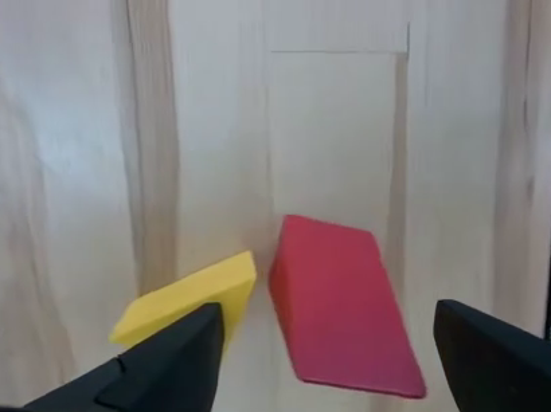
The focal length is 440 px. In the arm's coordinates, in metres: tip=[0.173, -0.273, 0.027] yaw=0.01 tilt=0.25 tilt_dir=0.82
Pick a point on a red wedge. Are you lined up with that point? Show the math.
Red wedge: at (343, 307)
Going straight down, the gripper lands at: (326, 322)
Error right in the image: about 0.004 m
Error up in the image: about 0.004 m
Image right, in the arm's axes = (cos(yaw), sin(yaw)) = (cos(0.01), sin(0.01)) = (1.000, 0.010)
Image up, in the arm's axes = (-sin(yaw), cos(yaw)) = (-0.010, 1.000)
Move = error right * image right + error up * image up = 0.004 * (1.000, 0.010) + 0.004 * (-0.010, 1.000) = (0.004, 0.004) m
Goal = tip + move = (0.173, -0.273) + (0.004, 0.004) = (0.177, -0.269) m
Distance to move = sqrt(0.004^2 + 0.004^2) = 0.006 m
Lined up (within 0.02 m)? 0.006 < 0.02, so yes
